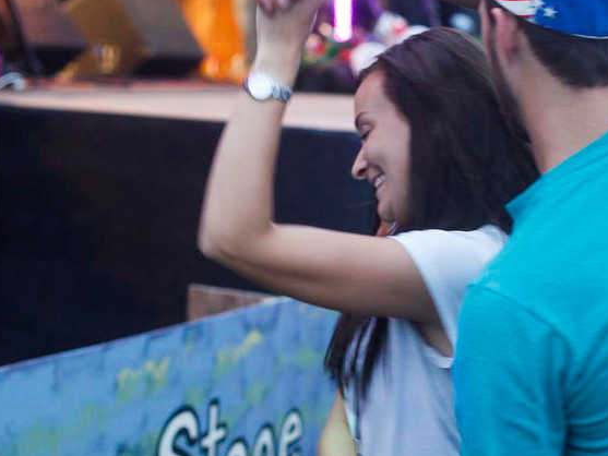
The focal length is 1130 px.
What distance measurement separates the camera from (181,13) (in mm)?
10229

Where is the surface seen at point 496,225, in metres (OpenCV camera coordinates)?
(0.24, 0.00, 1.43)

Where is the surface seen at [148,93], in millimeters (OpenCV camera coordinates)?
(-1045, -908, 7635)

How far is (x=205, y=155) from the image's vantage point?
488cm

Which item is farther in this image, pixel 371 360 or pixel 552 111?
pixel 371 360

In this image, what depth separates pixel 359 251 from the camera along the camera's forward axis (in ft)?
4.25

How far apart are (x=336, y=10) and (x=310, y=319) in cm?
239

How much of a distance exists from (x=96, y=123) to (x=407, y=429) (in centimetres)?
399

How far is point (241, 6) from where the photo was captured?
56.6 ft

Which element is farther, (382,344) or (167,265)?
(167,265)

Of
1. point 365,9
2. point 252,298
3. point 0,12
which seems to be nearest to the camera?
point 252,298

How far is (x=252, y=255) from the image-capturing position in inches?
49.7

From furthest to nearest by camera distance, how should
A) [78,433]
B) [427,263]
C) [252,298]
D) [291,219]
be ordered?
[291,219]
[252,298]
[78,433]
[427,263]

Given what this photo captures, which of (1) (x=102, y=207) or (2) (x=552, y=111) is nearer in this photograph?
(2) (x=552, y=111)

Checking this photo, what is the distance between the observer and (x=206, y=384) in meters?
3.14

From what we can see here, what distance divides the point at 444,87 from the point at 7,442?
4.95 feet

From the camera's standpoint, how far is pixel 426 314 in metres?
1.34

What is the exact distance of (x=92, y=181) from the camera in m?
5.23

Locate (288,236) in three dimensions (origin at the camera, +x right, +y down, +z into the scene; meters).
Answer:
(-0.02, 0.01, 1.28)

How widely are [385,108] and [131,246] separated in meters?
3.81

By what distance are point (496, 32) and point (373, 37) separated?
7.06 m

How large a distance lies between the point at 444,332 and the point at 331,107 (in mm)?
4847

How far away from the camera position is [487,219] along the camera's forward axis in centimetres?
143
